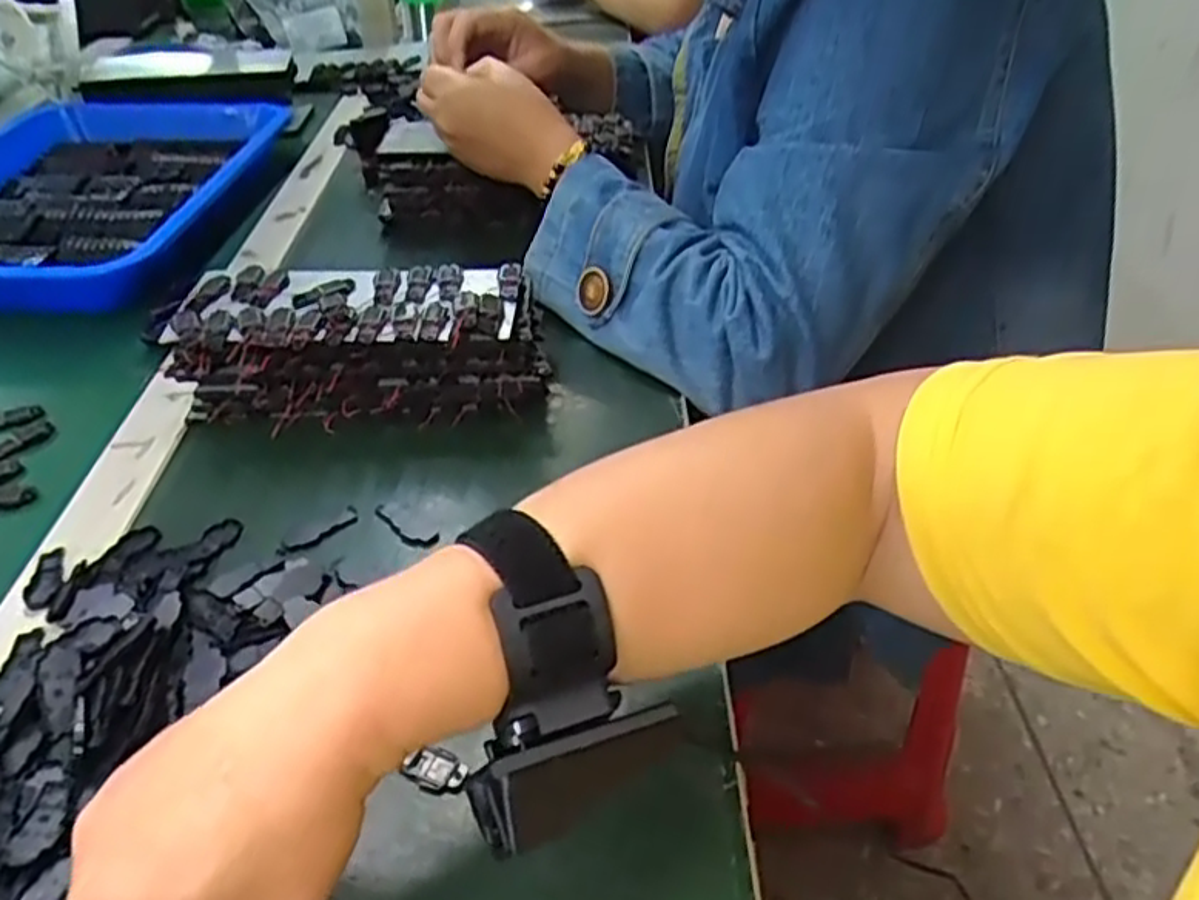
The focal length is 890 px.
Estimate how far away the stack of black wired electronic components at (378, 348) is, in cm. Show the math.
Edges: (158, 343), (542, 338)
Physical size ≈ 23.0 cm
Apparent size = √((542 - 158)² + (343 - 338)²) = 384 px
Depth = focal length × physical size / apparent size = 890 × 23.0 / 384 = 53.3 cm
